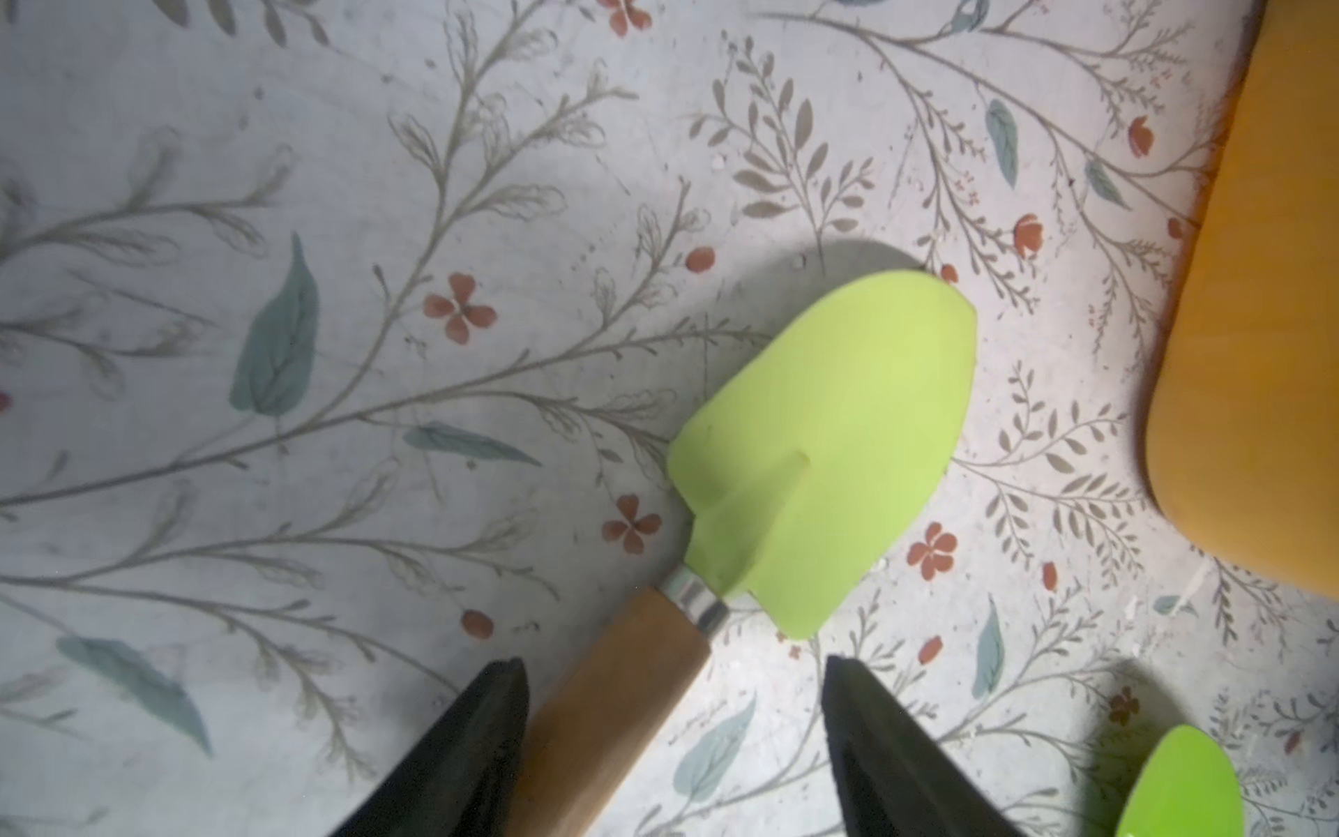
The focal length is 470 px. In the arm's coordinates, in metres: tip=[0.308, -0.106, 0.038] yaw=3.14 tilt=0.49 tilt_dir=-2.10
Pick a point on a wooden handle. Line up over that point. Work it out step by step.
Wooden handle: pixel (614, 709)
Spot straight below the gripper: (662, 671)
Offset right in the image ≈ -0.010 m
Offset up in the image ≈ -0.005 m
Image right, in the arm's axes = (cos(yaw), sin(yaw)) = (cos(3.14), sin(3.14)) = (-1.000, 0.002)
Image up, in the arm's axes = (-sin(yaw), cos(yaw)) = (-0.002, -1.000)
Move = offset right × image right + offset up × image up = -0.010 × (-1.000, 0.002) + (-0.005) × (-0.002, -1.000) = (0.010, 0.005) m
Target = tip + move = (0.308, -0.106) + (0.010, 0.005) = (0.318, -0.101) m
Distance to move = √(0.010² + 0.005²) = 0.011 m
Already lined up (within 0.02 m)? 0.011 < 0.02, so yes
